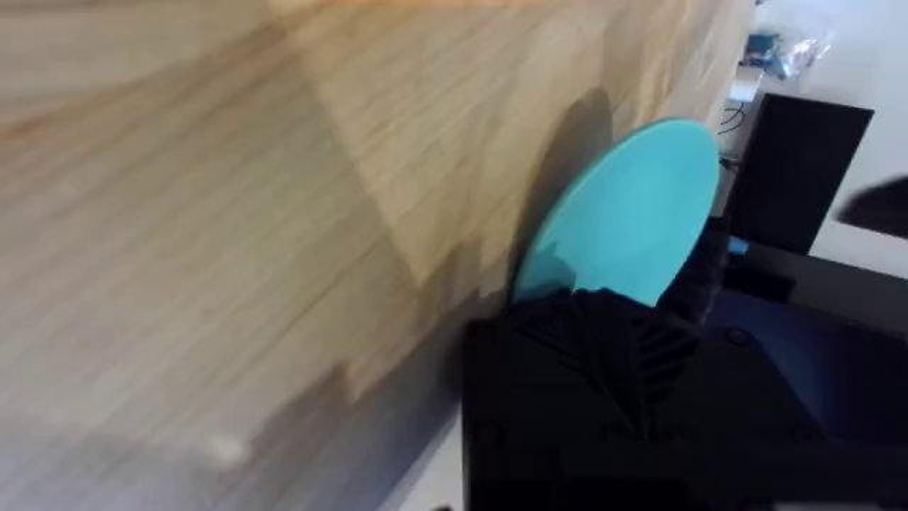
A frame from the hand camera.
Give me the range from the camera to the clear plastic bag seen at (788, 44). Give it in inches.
76.6 inches
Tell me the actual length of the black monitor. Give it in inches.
22.8 inches
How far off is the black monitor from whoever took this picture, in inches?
79.1 inches
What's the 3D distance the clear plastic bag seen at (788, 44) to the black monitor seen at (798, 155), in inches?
16.4 inches
